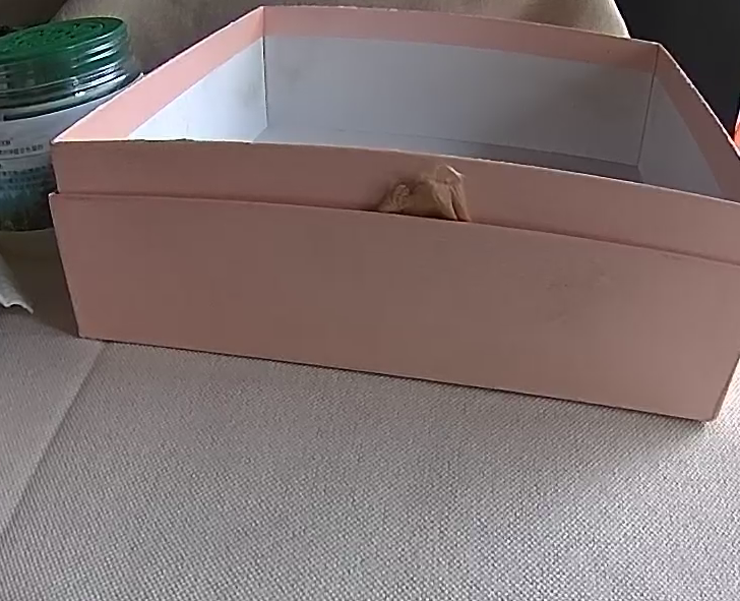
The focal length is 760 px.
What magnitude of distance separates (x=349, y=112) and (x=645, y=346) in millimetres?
226

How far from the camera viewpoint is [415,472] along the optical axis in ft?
0.615

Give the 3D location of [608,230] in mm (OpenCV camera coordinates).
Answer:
(59, -19, 183)

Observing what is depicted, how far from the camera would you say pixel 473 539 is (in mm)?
169

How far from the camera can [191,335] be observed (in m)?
0.223

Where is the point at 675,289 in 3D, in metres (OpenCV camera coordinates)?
(0.079, -0.005, 0.186)

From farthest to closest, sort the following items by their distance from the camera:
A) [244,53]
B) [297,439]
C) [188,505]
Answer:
1. [244,53]
2. [297,439]
3. [188,505]

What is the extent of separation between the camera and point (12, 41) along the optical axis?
0.877ft

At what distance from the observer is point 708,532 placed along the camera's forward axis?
17.1cm

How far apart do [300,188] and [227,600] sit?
0.337 ft

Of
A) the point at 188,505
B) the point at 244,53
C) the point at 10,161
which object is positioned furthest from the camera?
the point at 244,53

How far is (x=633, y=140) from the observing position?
1.163ft

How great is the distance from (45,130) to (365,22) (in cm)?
16.8

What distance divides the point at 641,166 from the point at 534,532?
237mm

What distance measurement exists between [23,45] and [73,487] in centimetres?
17.7

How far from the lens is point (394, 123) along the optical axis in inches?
14.78

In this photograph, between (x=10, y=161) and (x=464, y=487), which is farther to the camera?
(x=10, y=161)

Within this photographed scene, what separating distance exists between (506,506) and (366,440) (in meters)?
0.041

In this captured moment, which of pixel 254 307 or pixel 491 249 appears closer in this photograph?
pixel 491 249

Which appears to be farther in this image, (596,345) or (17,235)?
(17,235)

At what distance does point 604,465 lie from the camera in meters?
0.190

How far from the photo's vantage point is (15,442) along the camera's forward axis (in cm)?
19.3

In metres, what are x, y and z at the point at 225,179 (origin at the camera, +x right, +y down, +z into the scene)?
(-0.038, -0.033, 0.196)
